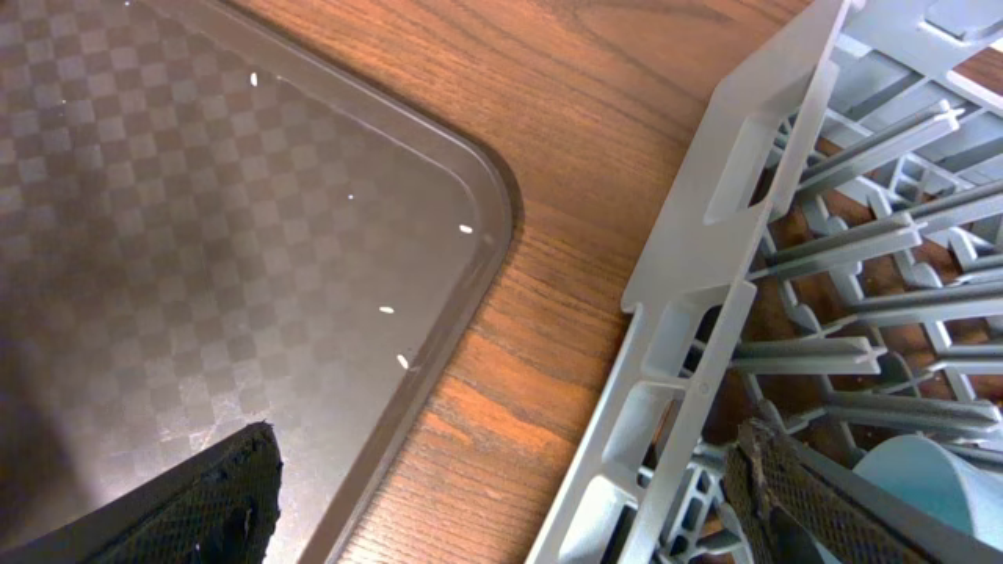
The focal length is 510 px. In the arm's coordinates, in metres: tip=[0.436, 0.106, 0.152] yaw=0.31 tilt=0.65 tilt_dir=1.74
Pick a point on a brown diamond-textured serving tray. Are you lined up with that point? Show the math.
Brown diamond-textured serving tray: pixel (256, 221)
Spot straight below the gripper: (462, 420)
Error right in the picture ≈ -0.104 m
Error up in the picture ≈ 0.095 m
Picture right, in the arm's axes = (cos(yaw), sin(yaw)) = (cos(0.31), sin(0.31)) = (0.952, 0.305)
Picture up, in the arm's axes = (-sin(yaw), cos(yaw)) = (-0.305, 0.952)
Move = error right * picture right + error up * picture up = -0.104 * (0.952, 0.305) + 0.095 * (-0.305, 0.952) = (-0.128, 0.059) m
Target = tip + move = (0.436, 0.106) + (-0.128, 0.059) = (0.308, 0.165) m
Distance to move = sqrt((-0.128)^2 + 0.059^2) = 0.141 m
Lined up (within 0.02 m)? 0.141 >= 0.02, so no
